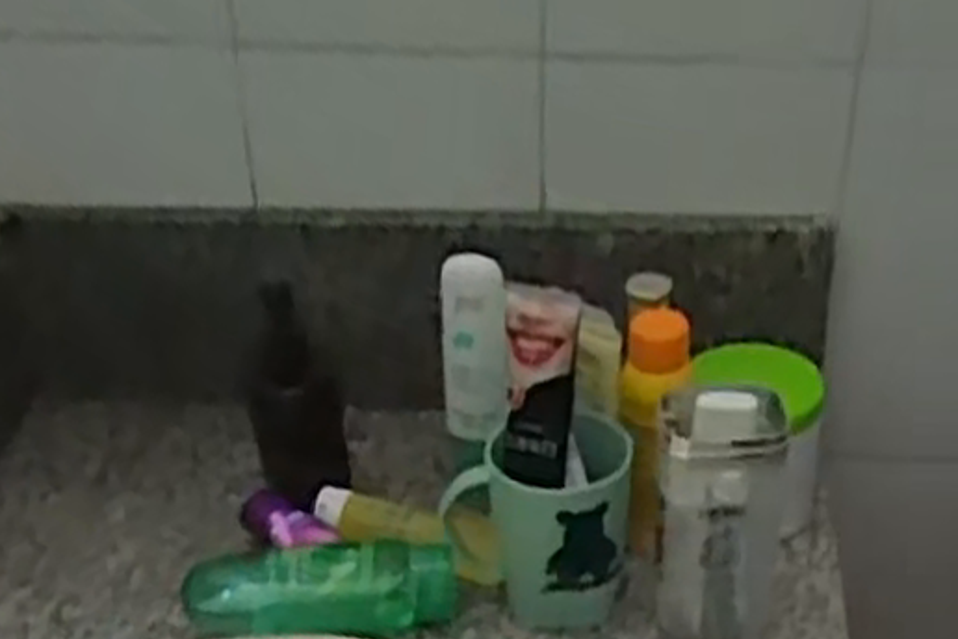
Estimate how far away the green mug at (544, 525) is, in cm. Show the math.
Endpoints: (578, 410), (578, 630)
Actual size ≈ 13.3 cm
Size in the image = 630 - 410 = 220 px
Focal length ≈ 1430 px
Depth = focal length · actual size / size in the image = 1430 · 13.3 / 220 = 86.5 cm
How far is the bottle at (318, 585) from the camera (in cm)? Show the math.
Endpoints: (180, 590), (458, 590)
Actual size ≈ 17.1 cm
Size in the image = 458 - 180 = 278 px
Depth = focal length · actual size / size in the image = 1430 · 17.1 / 278 = 88.0 cm
